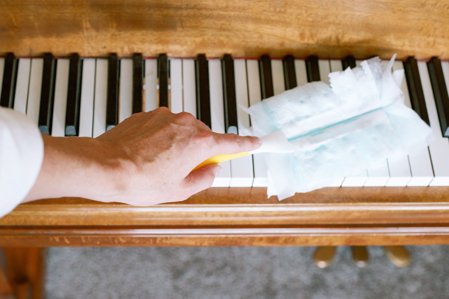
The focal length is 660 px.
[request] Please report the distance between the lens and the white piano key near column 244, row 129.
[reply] around 75.1 centimeters
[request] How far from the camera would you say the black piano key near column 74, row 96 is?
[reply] around 74.0 centimeters
